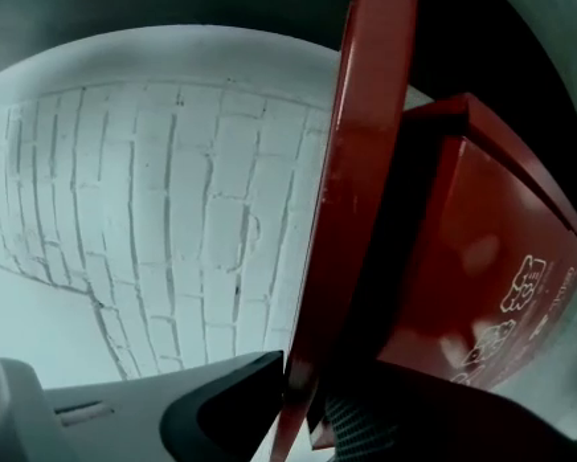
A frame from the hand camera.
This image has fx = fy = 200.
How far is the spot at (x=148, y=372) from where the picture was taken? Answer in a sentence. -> From the lens, the spot at (x=148, y=372) is about 15.3 in away.
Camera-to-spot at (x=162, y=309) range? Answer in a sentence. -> The estimated depth of the spot at (x=162, y=309) from the camera is 13.5 in.
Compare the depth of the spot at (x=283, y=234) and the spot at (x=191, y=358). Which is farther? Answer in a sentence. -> Measured from the camera, the farther of the spot at (x=283, y=234) and the spot at (x=191, y=358) is the spot at (x=191, y=358).
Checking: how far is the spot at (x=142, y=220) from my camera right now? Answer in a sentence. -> The camera is separated from the spot at (x=142, y=220) by 11.6 in.
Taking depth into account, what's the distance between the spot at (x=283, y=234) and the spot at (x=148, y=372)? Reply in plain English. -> Straight-line distance, the spot at (x=283, y=234) to the spot at (x=148, y=372): 19.8 in.
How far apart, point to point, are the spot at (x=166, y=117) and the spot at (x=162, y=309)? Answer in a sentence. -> From the spot at (x=166, y=117) to the spot at (x=162, y=309) it is 13.0 in.
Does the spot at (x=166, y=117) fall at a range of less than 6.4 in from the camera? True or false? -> false
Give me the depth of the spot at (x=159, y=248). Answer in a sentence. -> The camera is separated from the spot at (x=159, y=248) by 12.2 in.
